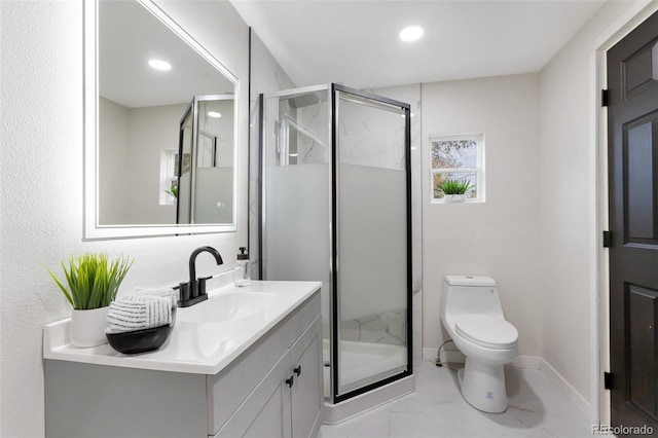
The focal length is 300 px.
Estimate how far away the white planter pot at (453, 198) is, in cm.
261.7
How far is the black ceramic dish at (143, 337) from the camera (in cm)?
71.8
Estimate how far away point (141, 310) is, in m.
0.733
